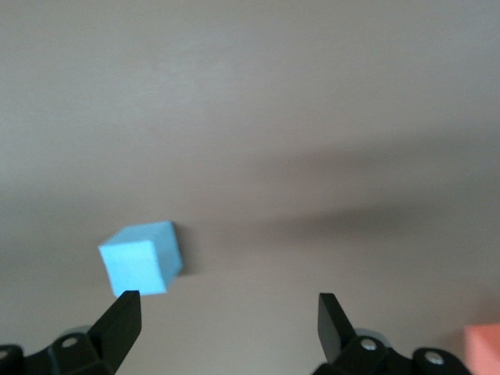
- How far forward is the blue block at column 141, row 257, measured from the fingertips along where the gripper points? Report lengths in centimeters. Leave out the unit.
= 15.0
- How would the gripper need to translate, in its own coordinates, for its tips to touch the orange block at column 481, row 337? Report lengths in centimeters. Leave out the unit. Count right and up and forward as positive.
= (+27.9, -13.4, +16.8)
- Need the left-right offset of the blue block at column 141, row 257 wrt the fingertips. Report lengths in centimeters. Leave out the unit. Count right as positive.
= -10.3
